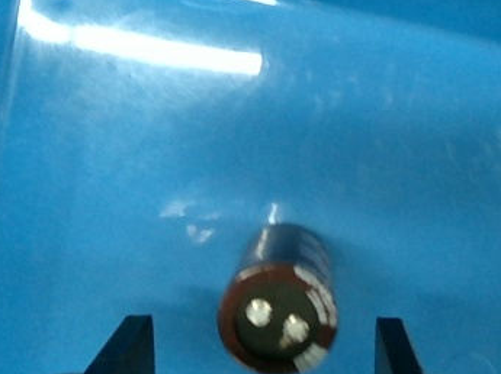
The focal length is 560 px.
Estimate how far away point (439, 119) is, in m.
0.18
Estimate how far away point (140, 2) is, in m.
0.18
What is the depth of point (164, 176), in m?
0.18
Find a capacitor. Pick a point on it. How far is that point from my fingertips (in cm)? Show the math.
Where the fingertips would meet: at (262, 363), depth ~ 16.4 cm
Capacitor: at (282, 297), depth ~ 14.2 cm
Ahead = object depth - fingertip depth = 14.2 - 16.4 = -2.2 cm
Right of the fingertips ~ 0.6 cm
Down from the fingertips ~ -2.5 cm
Straight-line distance = sqrt(ahead**2 + right**2 + down**2) = sqrt((-2.2)**2 + 0.6**2 + (-2.5)**2) = 3.4 cm
